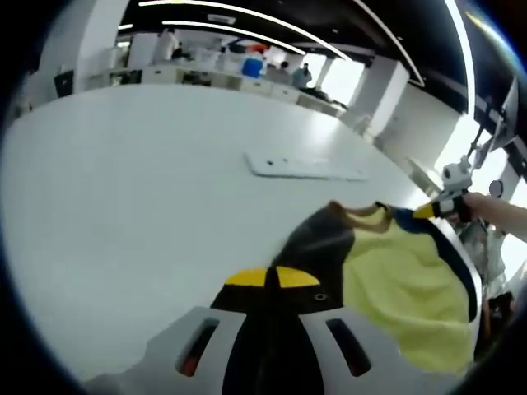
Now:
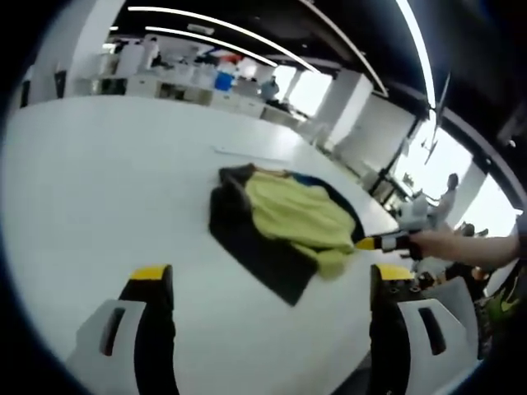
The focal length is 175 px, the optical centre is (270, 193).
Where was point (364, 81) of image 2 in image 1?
[400, 70]
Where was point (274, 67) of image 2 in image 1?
[303, 55]
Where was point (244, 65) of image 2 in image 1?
[271, 54]
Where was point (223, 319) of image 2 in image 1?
out of view
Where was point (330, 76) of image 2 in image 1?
[363, 64]
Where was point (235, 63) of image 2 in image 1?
[261, 53]
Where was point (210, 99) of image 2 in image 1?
[239, 86]
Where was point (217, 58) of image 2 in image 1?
[242, 47]
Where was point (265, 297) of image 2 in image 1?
out of view
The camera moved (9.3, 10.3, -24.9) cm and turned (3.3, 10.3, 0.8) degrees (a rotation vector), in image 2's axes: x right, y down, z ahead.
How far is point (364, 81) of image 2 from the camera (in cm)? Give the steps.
Match in image 1: (400, 70)
Lens distortion: too large to triangulate
Depth by eye ≈ 324.8 cm
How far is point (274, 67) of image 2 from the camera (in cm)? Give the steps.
Match in image 1: (303, 55)
Lens distortion: too large to triangulate
Depth by eye ≈ 545.0 cm
